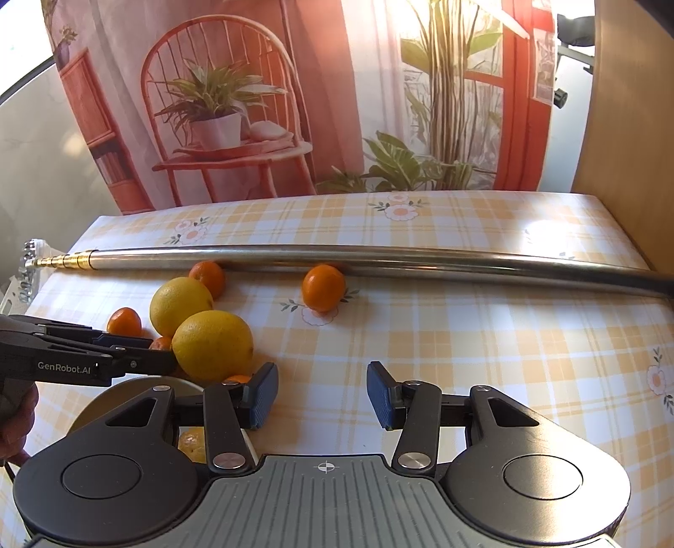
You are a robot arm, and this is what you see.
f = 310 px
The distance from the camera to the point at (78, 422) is nineteen centimetres.
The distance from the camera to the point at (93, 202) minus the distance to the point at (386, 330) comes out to seventy-six centimetres.
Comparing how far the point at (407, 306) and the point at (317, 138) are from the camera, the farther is the point at (317, 138).
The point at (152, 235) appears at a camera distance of forty-two centimetres.
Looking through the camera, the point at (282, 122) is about sixty centimetres away.
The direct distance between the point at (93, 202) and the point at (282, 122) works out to ninety-five centimetres.
